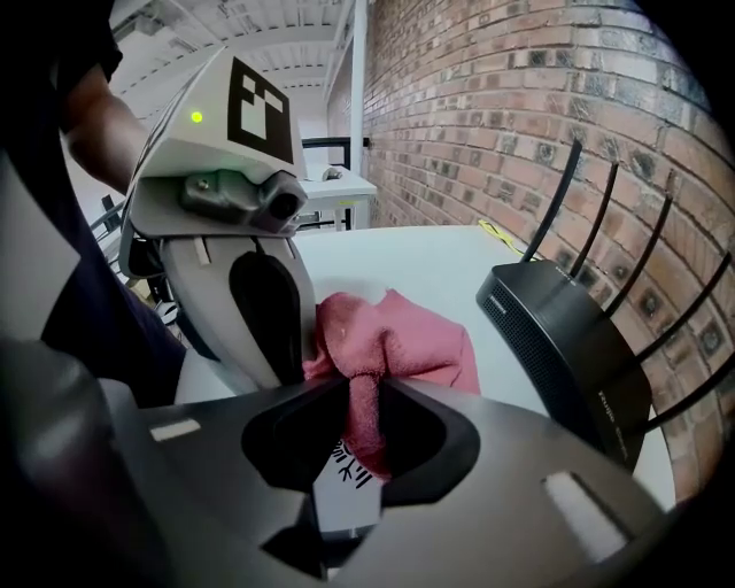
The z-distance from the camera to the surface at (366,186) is 58.4 centimeters.
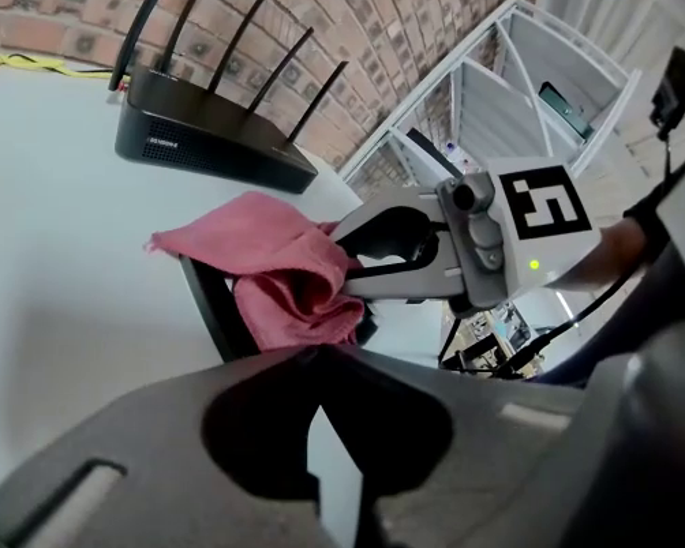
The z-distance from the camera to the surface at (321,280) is 12.5 centimeters.
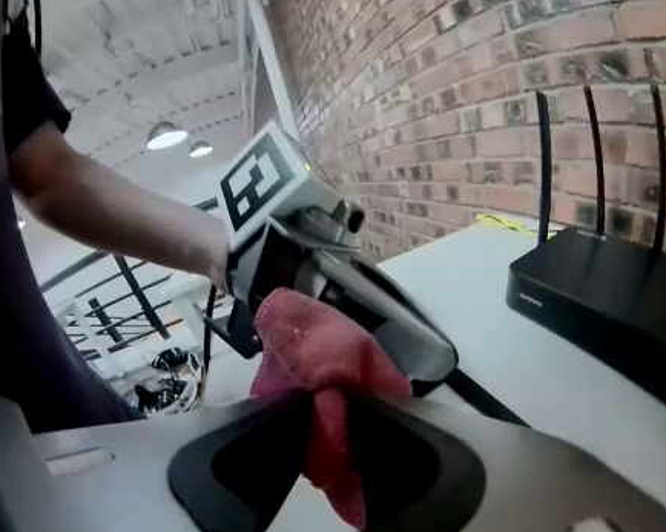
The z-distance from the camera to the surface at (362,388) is 9.8 centimeters.
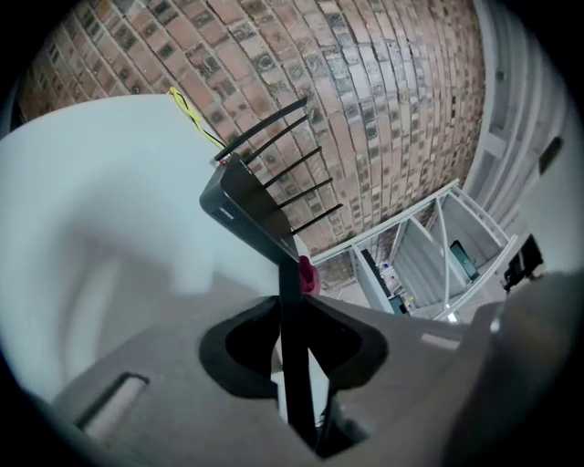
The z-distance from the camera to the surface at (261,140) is 36.4 centimeters.
